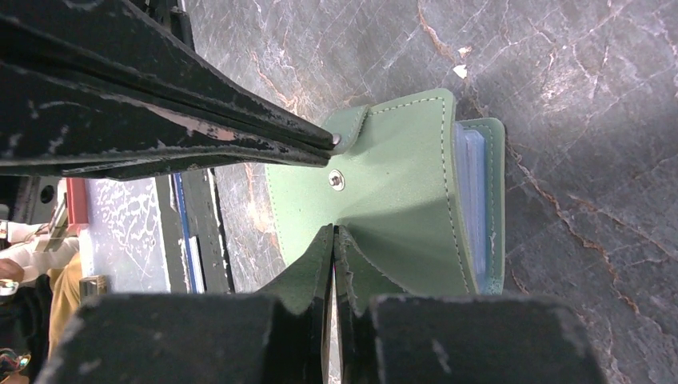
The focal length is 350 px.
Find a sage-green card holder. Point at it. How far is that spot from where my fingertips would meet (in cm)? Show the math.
Where the fingertips would meet: at (333, 232), depth: about 15.0 cm
Sage-green card holder: at (384, 191), depth: about 12.3 cm
Forward = object depth - fingertip depth = 12.3 - 15.0 = -2.7 cm
Right of the fingertips: about 1.9 cm
Down from the fingertips: about -1.7 cm
Straight-line distance = sqrt(forward^2 + right^2 + down^2) = sqrt((-2.7)^2 + 1.9^2 + (-1.7)^2) = 3.7 cm
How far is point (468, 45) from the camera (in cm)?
13.4
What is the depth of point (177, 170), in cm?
12.4
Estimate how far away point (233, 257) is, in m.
0.27
